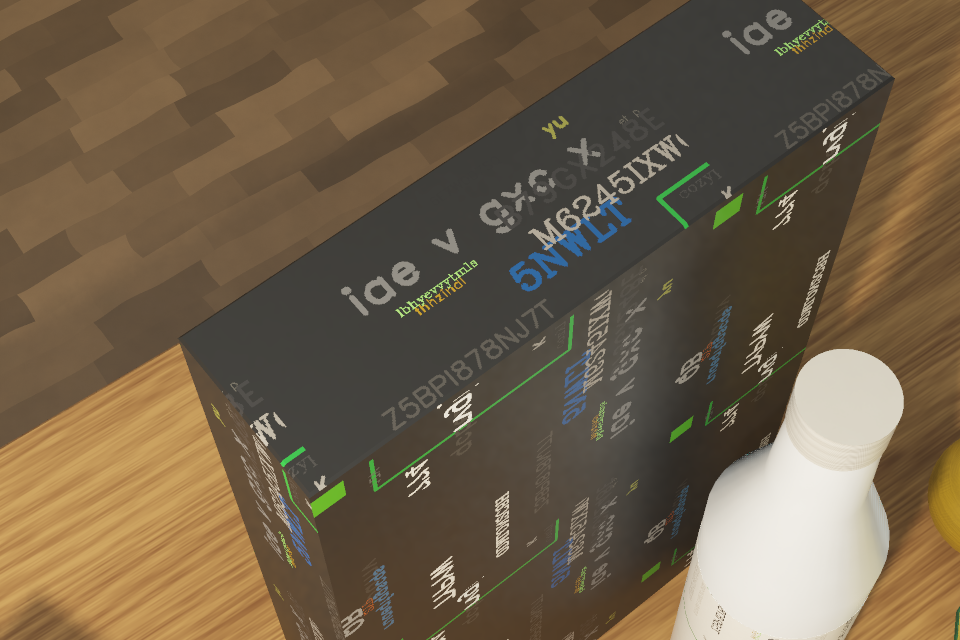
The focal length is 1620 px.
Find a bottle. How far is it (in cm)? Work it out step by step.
Pixel: (799, 514)
Edges: (715, 482), (888, 528)
Size in the image = sqrt((888 - 715)**2 + (528 - 482)**2) = 179 px
Physical size ~ 5.6 cm
Depth = focal length * physical size / size in the image = 1620 * 5.6 / 179 = 50.7 cm
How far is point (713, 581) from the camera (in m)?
0.533
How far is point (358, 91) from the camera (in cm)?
155.2
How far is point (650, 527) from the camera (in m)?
0.583
